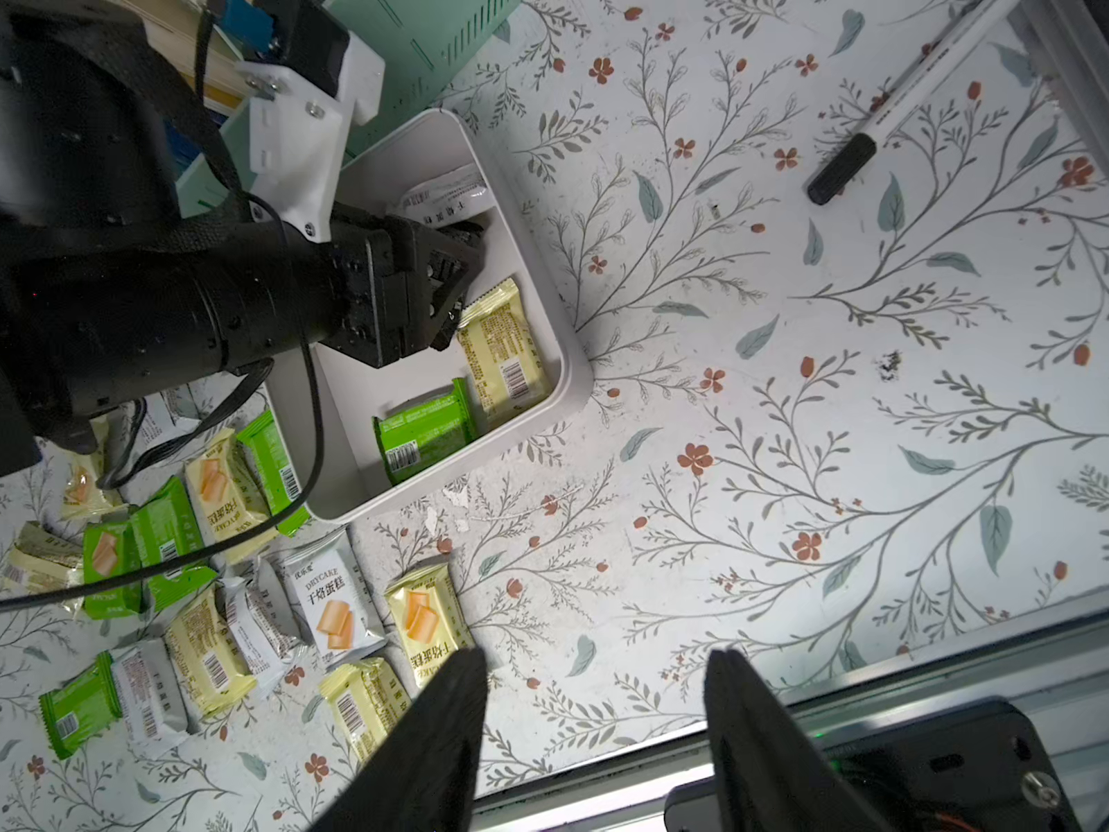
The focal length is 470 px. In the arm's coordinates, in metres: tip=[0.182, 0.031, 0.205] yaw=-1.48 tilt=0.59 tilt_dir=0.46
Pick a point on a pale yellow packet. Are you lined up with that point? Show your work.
Pale yellow packet: pixel (502, 353)
Where the gripper would land: (677, 522)
Offset right in the picture ~ -0.110 m
Offset up in the picture ~ 0.099 m
Picture right, in the arm's axes = (cos(yaw), sin(yaw)) = (cos(-1.48), sin(-1.48)) = (0.091, -0.996)
Picture up, in the arm's axes = (-sin(yaw), cos(yaw)) = (0.996, 0.091)
Move = offset right * picture right + offset up * picture up = -0.110 * (0.091, -0.996) + 0.099 * (0.996, 0.091) = (0.089, 0.119) m
Goal = tip + move = (0.182, 0.031) + (0.089, 0.119) = (0.271, 0.150) m
Length of the move = sqrt(0.089**2 + 0.119**2) = 0.149 m
Lined up (within 0.02 m)? 0.149 >= 0.02, so no
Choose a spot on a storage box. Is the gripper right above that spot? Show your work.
Storage box: pixel (571, 374)
Where the gripper would land: (677, 522)
Offset right in the picture ~ -0.054 m
Offset up in the picture ~ 0.081 m
Picture right, in the arm's axes = (cos(yaw), sin(yaw)) = (cos(-1.48), sin(-1.48)) = (0.091, -0.996)
Picture up, in the arm's axes = (-sin(yaw), cos(yaw)) = (0.996, 0.091)
Move = offset right * picture right + offset up * picture up = -0.054 * (0.091, -0.996) + 0.081 * (0.996, 0.091) = (0.076, 0.061) m
Goal = tip + move = (0.182, 0.031) + (0.076, 0.061) = (0.258, 0.092) m
Length of the move = sqrt(0.076**2 + 0.061**2) = 0.097 m
Lined up (within 0.02 m)? 0.097 >= 0.02, so no
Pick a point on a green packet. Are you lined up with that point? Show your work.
Green packet: pixel (423, 431)
Where the gripper would land: (677, 522)
Offset right in the picture ~ -0.166 m
Offset up in the picture ~ 0.052 m
Picture right, in the arm's axes = (cos(yaw), sin(yaw)) = (cos(-1.48), sin(-1.48)) = (0.091, -0.996)
Picture up, in the arm's axes = (-sin(yaw), cos(yaw)) = (0.996, 0.091)
Move = offset right * picture right + offset up * picture up = -0.166 * (0.091, -0.996) + 0.052 * (0.996, 0.091) = (0.037, 0.170) m
Goal = tip + move = (0.182, 0.031) + (0.037, 0.170) = (0.219, 0.201) m
Length of the move = sqrt(0.037**2 + 0.170**2) = 0.174 m
Lined up (within 0.02 m)? 0.174 >= 0.02, so no
